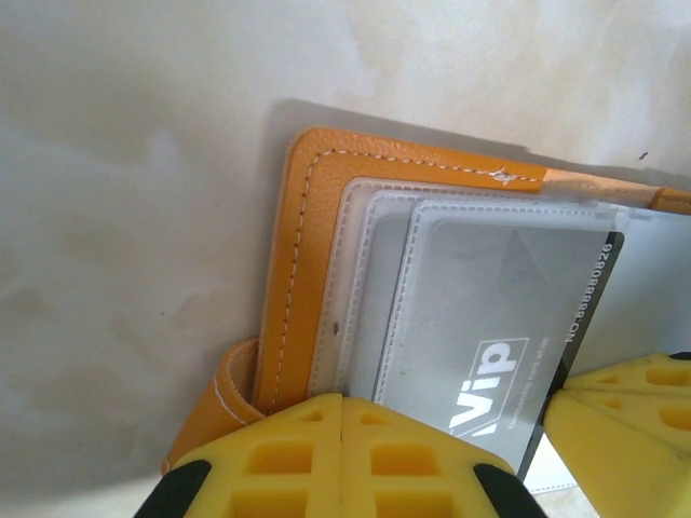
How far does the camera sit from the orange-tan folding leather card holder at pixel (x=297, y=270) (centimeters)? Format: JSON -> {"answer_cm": 7.7}
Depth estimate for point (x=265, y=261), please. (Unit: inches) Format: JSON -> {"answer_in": 3.1}
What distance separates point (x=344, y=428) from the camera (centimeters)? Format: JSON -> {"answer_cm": 7.5}
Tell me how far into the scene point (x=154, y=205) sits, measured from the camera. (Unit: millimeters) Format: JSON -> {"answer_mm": 67}
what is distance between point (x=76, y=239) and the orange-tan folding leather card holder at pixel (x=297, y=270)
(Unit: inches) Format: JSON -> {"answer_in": 1.4}
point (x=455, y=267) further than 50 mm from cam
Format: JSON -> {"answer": true}
